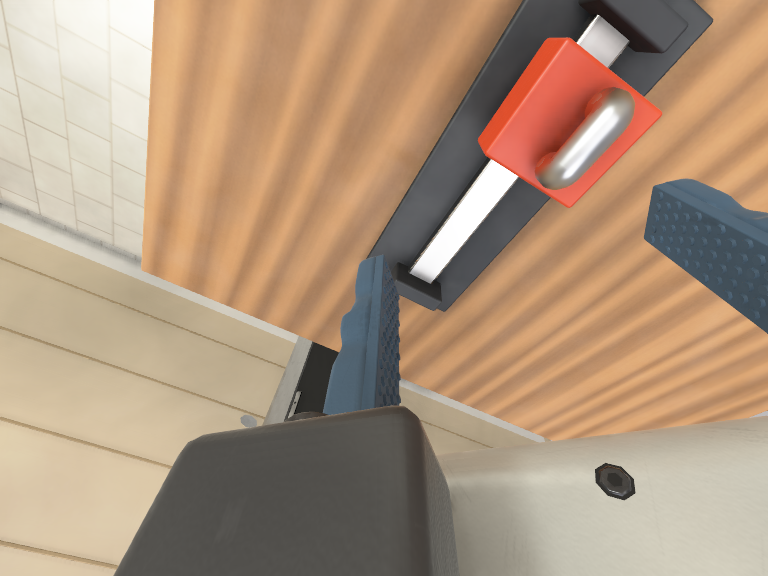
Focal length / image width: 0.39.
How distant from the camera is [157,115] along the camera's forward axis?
0.23 metres

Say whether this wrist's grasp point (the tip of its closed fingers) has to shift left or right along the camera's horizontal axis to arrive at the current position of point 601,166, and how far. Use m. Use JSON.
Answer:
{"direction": "right", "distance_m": 0.107}

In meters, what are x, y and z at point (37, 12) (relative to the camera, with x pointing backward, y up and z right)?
(-0.833, 0.716, -0.901)

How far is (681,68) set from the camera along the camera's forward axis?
7.19 inches

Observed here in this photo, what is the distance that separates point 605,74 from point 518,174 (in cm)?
5.2

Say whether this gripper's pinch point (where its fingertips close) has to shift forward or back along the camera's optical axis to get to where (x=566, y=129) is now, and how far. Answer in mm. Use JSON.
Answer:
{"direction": "forward", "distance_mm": 18}

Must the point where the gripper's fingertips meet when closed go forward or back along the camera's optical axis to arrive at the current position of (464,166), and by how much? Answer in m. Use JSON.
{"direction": "forward", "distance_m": 0.082}

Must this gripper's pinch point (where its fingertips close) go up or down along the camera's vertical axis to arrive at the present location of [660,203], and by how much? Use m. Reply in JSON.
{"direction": "up", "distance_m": 0.023}

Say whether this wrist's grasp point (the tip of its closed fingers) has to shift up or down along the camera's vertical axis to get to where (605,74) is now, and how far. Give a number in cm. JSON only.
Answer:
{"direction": "up", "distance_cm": 8.8}

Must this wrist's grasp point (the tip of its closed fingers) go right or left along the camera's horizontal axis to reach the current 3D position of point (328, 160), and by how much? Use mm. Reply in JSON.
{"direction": "left", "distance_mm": 44}

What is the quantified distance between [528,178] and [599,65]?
0.05 meters

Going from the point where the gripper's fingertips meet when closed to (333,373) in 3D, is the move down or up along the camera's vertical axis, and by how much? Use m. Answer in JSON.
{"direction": "down", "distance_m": 0.029}

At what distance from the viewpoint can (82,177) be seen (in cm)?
110.9

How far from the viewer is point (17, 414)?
844 mm

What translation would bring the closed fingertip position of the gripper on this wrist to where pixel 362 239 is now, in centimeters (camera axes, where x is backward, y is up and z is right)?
(-13.4, 3.5, -2.2)

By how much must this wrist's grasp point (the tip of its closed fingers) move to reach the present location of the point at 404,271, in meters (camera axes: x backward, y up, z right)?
(-0.127, 0.008, 0.013)

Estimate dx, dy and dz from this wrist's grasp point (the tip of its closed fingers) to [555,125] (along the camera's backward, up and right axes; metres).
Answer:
(-0.018, 0.072, 0.079)

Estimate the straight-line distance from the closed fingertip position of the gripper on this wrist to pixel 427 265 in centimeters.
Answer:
12.7

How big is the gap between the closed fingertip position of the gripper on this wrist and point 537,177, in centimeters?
8.9

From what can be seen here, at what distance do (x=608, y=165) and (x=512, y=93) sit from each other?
61mm
